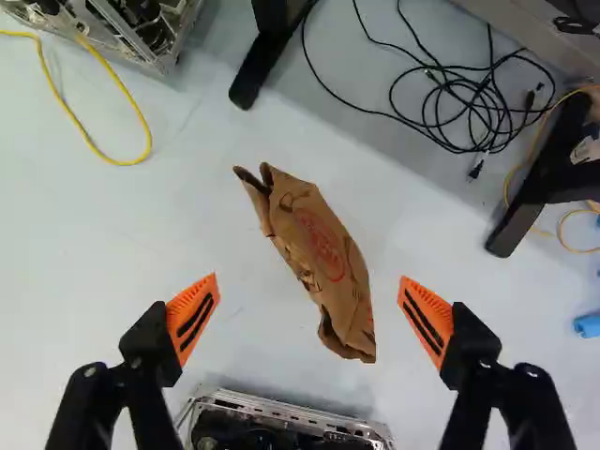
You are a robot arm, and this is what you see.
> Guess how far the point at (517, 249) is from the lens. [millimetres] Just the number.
674
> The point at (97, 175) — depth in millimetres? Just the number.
662
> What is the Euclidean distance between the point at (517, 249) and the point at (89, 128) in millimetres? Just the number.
1348
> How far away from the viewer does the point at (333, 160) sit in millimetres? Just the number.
667
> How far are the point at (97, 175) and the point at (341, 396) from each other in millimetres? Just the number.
990
